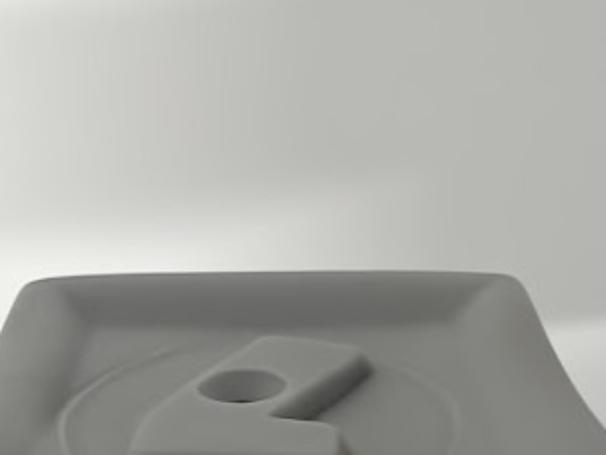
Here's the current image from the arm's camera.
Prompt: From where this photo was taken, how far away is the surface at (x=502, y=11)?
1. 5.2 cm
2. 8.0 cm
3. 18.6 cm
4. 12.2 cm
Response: 3

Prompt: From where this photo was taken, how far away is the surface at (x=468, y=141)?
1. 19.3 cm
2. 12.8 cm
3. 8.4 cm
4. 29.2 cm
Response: 1

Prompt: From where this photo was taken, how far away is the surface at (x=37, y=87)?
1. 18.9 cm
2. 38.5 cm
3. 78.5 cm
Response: 1

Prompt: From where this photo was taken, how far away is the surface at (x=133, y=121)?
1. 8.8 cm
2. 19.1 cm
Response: 2

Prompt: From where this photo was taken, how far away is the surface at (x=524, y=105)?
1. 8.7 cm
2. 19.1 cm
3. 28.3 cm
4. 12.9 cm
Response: 2

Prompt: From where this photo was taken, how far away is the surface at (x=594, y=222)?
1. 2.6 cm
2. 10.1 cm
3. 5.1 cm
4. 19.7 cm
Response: 4

